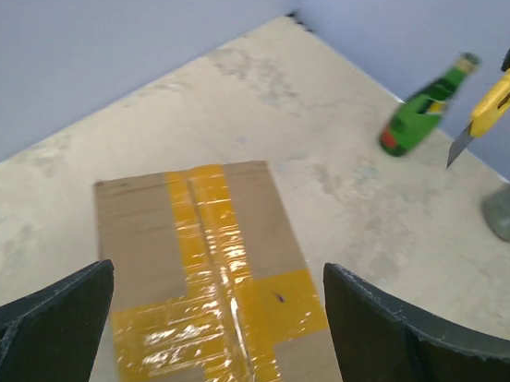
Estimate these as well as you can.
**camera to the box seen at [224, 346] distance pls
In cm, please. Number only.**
24.4

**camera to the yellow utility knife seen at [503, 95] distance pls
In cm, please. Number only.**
19.2

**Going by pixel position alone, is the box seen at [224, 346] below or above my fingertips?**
below

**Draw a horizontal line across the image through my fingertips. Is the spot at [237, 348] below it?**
yes

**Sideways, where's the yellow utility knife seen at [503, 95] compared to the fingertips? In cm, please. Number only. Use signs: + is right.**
15.2

